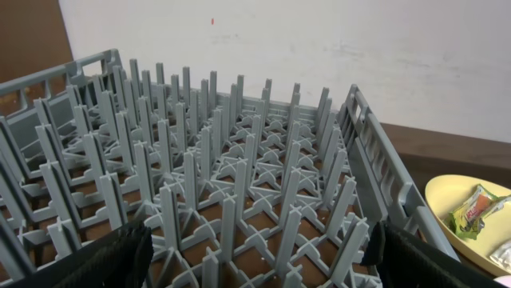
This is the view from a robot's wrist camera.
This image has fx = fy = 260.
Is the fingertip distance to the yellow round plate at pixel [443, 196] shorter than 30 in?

Yes.

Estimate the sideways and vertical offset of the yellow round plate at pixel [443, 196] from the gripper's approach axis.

Right 10.7 in / down 6.3 in.

